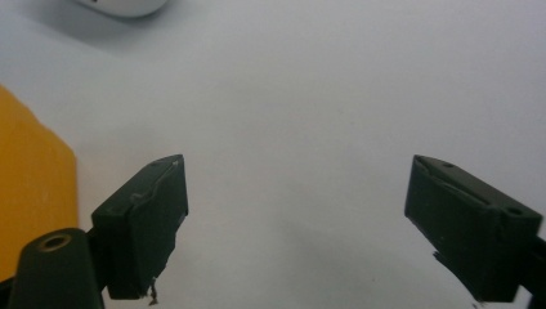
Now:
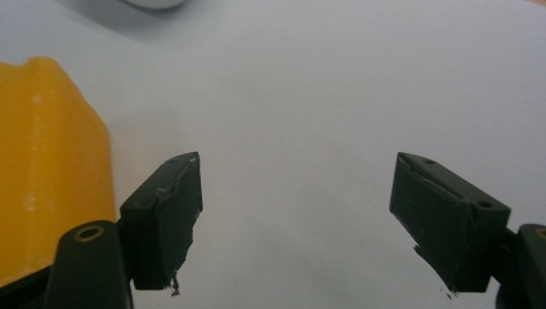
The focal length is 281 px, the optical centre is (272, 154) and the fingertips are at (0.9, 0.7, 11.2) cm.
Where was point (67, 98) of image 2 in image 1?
[11, 121]
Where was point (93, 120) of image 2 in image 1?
[50, 144]
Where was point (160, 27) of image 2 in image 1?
[136, 36]
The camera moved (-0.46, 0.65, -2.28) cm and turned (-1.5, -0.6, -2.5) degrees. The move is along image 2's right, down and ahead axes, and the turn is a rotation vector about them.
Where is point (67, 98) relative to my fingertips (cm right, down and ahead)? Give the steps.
Same point in image 1: (11, 121)
Lens distortion: small
With the camera's turn undone = (11, 121) rotated by (1.5, 0.6, 2.5) degrees = (17, 103)
Disparity in x = 17 − 67 = -50 px
Pixels from centre = 17 − 272 = -255 px
Depth = (focal length × move right − pixels from centre × move ahead) ÷ disparity = (281 × (-0.46) − (-255) × (-2.28)) ÷ (-50) = (-129.26 − 581.4) ÷ (-50) = -710.66 ÷ (-50) = 14.2 cm
Right of the camera = (x − centre x) × depth ÷ focal length = (67 − 272) × 14.2 ÷ 281 = -10.4 cm
Down from the camera = (y − centre y) × depth ÷ focal length = (98 − 154) × 14.2 ÷ 281 = -2.8 cm
From the fingertips = (right, down, depth) − fingertips = (-10.4, -2.8, 14.2) − (0.9, 0.7, 11.2) = (-11.3, -3.5, 3.0) cm
Between the fingers? no
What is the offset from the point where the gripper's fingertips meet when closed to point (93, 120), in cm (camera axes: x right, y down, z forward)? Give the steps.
Same point in image 1: (50, 144)
Lens distortion: small
With the camera's turn undone = (50, 144) rotated by (1.5, 0.6, 2.5) degrees = (55, 127)
Disparity in x = 55 − 93 = -38 px
Pixels from centre = 55 − 272 = -217 px
Depth = (focal length × move right − pixels from centre × move ahead) ÷ disparity = (281 × (-0.46) − (-217) × (-2.28)) ÷ (-38) = (-129.26 − 494.76) ÷ (-38) = -624.02 ÷ (-38) = 16.4 cm
Right of the camera ≈ -10.6 cm
Down from the camera ≈ -2.0 cm
From the fingertips = (right, down, depth) − fingertips = (-10.6, -2.0, 16.4) − (0.9, 0.7, 11.2) = (-11.5, -2.7, 5.2) cm
Between the fingers? no
